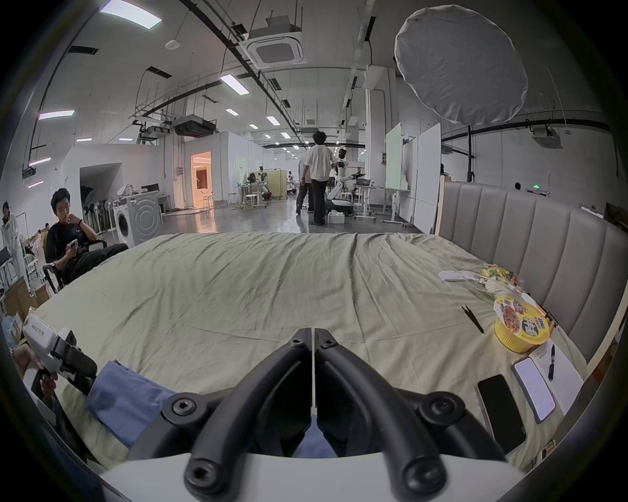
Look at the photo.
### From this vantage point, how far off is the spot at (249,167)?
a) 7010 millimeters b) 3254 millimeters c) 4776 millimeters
a) 7010 millimeters

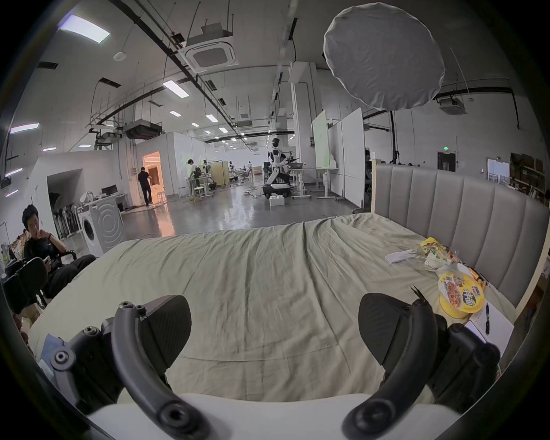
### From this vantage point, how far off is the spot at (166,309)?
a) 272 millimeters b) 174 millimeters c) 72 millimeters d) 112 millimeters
c) 72 millimeters

